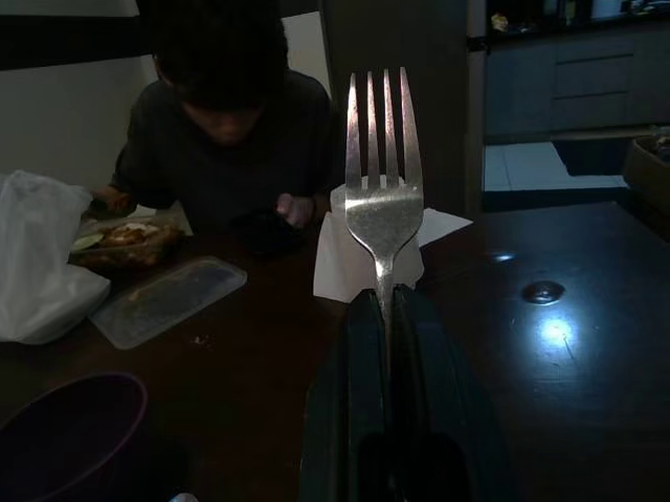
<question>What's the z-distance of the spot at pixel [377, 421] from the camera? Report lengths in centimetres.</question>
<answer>around 7 centimeters</answer>
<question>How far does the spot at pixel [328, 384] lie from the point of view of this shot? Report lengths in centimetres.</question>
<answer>around 8 centimeters</answer>
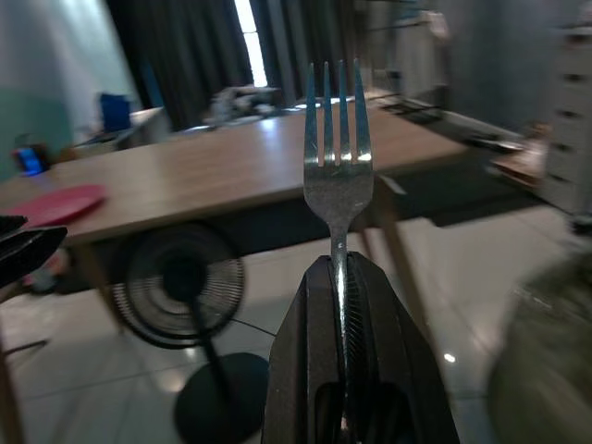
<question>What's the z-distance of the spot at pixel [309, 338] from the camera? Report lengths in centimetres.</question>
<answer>around 7 centimeters</answer>
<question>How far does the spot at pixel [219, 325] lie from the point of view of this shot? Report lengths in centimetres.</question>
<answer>around 91 centimeters</answer>
